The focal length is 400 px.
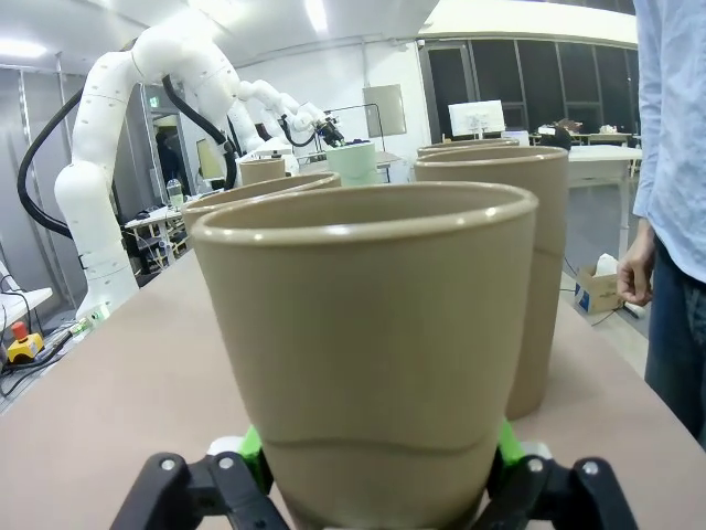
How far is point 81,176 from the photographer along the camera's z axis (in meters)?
0.631

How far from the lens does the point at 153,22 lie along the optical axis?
283.0 centimetres

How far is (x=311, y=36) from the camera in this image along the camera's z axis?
4.581m

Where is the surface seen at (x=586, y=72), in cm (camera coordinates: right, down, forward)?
(364.6, -320.1, 487.6)

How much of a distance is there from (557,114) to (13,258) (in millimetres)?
6876

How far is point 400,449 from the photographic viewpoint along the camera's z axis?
2.84 inches

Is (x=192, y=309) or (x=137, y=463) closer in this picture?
(x=137, y=463)

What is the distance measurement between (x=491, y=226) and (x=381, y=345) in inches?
1.00

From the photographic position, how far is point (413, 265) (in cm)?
5.7

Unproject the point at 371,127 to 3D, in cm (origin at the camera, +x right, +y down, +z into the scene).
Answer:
(24.0, -205.9, 521.8)

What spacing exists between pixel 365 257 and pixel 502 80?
6.138 metres

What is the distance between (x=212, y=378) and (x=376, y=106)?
5377 mm

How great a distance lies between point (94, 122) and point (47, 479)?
0.720 m

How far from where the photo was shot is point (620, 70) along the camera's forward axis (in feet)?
15.740

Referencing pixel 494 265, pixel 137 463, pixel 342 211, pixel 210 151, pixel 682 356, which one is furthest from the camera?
pixel 210 151

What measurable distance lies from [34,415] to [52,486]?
134 mm

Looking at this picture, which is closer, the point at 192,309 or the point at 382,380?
the point at 382,380

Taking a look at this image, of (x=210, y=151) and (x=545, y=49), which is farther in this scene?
(x=545, y=49)

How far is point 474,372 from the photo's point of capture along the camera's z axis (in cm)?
6.9

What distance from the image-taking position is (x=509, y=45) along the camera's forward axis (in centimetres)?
485.2

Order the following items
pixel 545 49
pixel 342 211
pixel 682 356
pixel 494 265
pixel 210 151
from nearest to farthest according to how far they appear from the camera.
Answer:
pixel 494 265, pixel 342 211, pixel 682 356, pixel 210 151, pixel 545 49

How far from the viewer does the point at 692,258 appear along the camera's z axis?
32.3cm

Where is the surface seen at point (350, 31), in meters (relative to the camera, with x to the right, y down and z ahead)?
(-0.048, -3.239, 4.553)
